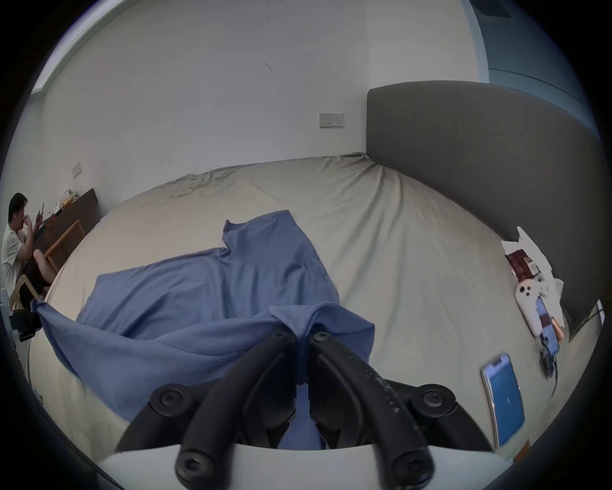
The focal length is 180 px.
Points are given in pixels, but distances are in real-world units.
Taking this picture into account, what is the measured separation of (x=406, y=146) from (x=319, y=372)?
1005 mm

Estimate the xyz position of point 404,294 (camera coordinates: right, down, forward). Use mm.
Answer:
(165, 83, 269)

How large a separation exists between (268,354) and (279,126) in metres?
1.22

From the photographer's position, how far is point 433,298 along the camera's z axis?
0.835ft

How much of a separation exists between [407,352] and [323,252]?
23.8 cm

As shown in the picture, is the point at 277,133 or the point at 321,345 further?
the point at 277,133

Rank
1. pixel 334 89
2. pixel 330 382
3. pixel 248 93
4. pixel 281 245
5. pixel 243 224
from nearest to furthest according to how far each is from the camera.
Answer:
1. pixel 330 382
2. pixel 281 245
3. pixel 243 224
4. pixel 248 93
5. pixel 334 89

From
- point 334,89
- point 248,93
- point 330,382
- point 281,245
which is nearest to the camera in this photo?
point 330,382

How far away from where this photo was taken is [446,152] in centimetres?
51.6

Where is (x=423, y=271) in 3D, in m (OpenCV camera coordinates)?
(0.229, 0.052, 0.305)

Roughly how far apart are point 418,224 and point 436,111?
543mm

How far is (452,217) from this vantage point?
1.523 feet

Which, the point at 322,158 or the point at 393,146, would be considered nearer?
the point at 393,146

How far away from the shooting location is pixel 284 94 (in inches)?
33.86

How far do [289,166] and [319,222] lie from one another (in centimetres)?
63.4

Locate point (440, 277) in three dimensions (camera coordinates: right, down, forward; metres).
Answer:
(0.264, 0.062, 0.288)

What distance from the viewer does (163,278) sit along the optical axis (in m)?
0.31

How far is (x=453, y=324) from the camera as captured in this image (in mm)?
209

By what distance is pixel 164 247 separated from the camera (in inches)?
15.94

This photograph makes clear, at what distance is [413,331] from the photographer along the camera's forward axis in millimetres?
216

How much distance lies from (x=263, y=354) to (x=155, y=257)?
0.48 m

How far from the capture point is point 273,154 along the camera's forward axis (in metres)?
1.08
